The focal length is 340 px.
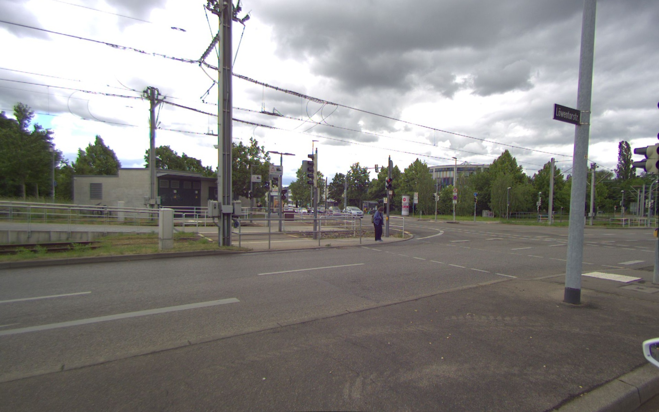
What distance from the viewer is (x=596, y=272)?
7.81 meters

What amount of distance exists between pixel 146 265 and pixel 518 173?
69.5 meters

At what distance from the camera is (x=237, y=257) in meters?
9.26

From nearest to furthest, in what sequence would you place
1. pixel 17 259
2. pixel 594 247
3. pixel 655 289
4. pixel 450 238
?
1. pixel 655 289
2. pixel 17 259
3. pixel 594 247
4. pixel 450 238

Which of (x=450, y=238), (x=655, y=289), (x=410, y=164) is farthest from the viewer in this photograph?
(x=410, y=164)

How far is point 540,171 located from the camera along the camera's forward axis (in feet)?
220

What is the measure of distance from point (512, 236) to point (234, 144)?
24.2 metres

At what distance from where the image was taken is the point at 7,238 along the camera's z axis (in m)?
12.5

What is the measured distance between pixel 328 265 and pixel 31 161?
28357 mm

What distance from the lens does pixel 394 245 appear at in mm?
12773

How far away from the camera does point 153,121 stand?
865 inches

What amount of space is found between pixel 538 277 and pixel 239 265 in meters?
6.70

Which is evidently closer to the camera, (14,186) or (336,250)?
(336,250)

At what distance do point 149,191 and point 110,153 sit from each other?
25193 mm

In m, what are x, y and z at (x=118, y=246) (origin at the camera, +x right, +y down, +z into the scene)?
(-6.25, 1.06, 9.88)

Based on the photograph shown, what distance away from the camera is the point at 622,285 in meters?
6.56

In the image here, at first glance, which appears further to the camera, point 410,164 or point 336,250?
point 410,164

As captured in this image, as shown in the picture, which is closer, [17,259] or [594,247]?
[17,259]

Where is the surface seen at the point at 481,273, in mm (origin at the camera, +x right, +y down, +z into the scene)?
(3371, 1411, 7622)

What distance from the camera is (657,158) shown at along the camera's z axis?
6791 millimetres

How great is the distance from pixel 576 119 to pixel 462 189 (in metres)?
54.1

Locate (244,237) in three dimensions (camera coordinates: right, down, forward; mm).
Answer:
(-3767, 1187, 14476)

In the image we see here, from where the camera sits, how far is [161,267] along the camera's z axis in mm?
7670
